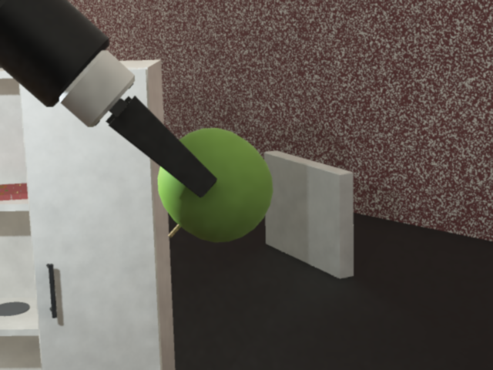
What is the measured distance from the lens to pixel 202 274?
3517mm

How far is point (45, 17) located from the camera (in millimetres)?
542

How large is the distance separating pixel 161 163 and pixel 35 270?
57.78 inches

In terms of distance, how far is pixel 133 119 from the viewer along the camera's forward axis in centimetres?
53.6

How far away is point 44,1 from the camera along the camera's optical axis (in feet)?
1.787

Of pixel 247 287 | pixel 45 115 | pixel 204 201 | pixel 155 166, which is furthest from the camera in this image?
pixel 247 287

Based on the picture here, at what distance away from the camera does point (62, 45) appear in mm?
544

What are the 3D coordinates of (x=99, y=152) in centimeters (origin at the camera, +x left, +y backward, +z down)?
(31.7, -195.0, -7.1)

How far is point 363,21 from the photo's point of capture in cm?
419.7

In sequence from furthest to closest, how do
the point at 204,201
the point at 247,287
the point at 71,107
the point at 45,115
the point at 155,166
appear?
the point at 247,287, the point at 155,166, the point at 45,115, the point at 204,201, the point at 71,107

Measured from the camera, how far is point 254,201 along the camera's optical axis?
57.1 cm

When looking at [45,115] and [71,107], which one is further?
[45,115]

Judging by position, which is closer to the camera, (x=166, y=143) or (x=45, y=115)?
(x=166, y=143)

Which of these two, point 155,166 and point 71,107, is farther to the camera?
point 155,166

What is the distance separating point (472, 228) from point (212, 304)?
53.64 inches

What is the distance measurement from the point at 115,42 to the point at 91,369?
12.811 ft

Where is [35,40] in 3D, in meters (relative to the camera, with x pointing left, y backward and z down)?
(0.127, -0.540, -0.086)

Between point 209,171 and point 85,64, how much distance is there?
3.93 inches

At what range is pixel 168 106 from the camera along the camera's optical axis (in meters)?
5.386

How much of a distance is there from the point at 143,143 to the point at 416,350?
2.328 metres

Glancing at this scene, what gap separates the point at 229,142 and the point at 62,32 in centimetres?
12.3

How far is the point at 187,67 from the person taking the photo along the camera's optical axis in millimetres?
5194

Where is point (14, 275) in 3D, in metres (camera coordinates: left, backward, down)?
(0.597, -2.322, 0.233)
